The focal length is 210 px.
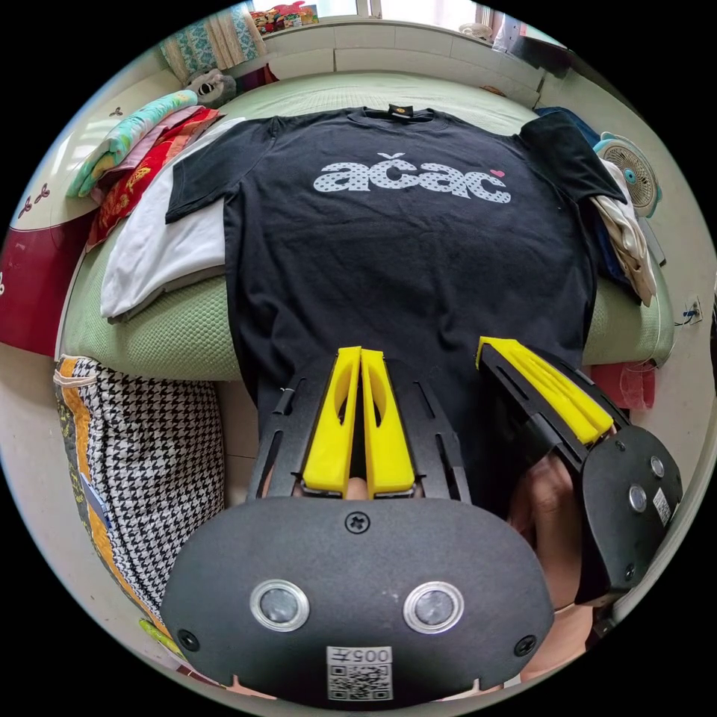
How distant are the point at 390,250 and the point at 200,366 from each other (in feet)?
0.961

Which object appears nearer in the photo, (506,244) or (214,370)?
(506,244)

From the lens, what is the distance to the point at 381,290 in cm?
20.7

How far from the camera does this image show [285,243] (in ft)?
0.714

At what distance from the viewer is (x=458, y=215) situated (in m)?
0.213

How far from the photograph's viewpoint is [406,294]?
20.5cm

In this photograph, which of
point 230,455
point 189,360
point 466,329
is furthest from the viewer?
point 230,455

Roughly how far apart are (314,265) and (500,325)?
0.696ft

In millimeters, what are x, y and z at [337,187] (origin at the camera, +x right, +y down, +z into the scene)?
(-32, -235, 226)

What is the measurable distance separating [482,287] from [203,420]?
0.729 m

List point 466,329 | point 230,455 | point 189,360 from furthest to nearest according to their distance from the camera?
point 230,455, point 189,360, point 466,329

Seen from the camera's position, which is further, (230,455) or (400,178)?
(230,455)

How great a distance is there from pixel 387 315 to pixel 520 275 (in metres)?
0.188

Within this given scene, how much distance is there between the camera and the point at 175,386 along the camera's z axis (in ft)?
1.370

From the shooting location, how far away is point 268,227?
21.7cm

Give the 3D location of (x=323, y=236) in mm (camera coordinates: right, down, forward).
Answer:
(-46, -147, 218)

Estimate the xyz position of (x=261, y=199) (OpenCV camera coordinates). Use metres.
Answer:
(-0.142, -0.230, 0.225)

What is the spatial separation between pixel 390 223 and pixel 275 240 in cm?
14.0

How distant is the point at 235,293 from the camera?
206mm

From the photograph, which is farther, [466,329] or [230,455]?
[230,455]

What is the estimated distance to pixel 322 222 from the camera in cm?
22.1

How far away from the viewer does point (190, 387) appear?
47.6cm

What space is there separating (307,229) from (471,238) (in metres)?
0.201
